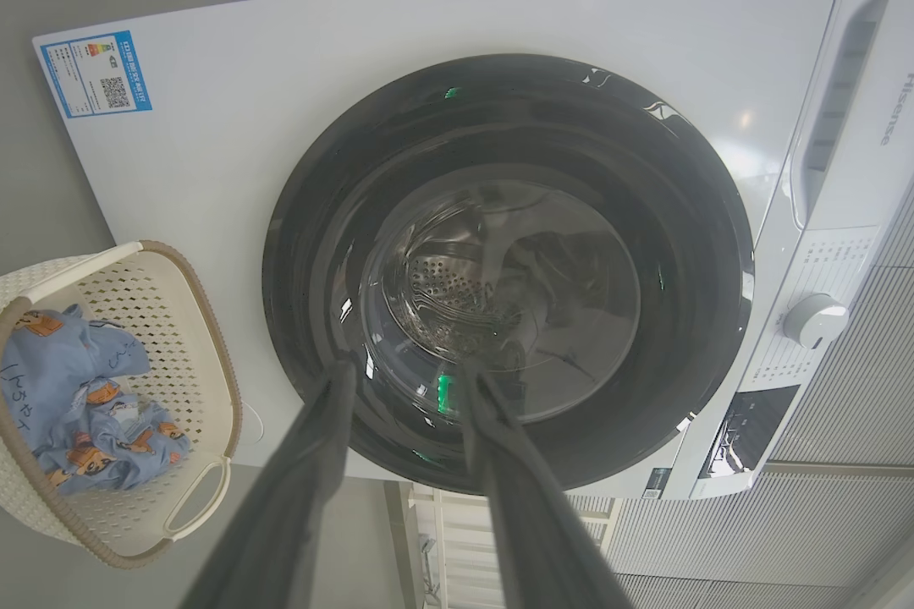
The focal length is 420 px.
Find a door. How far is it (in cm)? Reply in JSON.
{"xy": [315, 211], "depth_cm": 39.0}
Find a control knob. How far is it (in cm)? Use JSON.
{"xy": [813, 319], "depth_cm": 39.9}
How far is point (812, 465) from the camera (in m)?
1.737
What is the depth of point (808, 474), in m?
1.769
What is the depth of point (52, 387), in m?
0.349
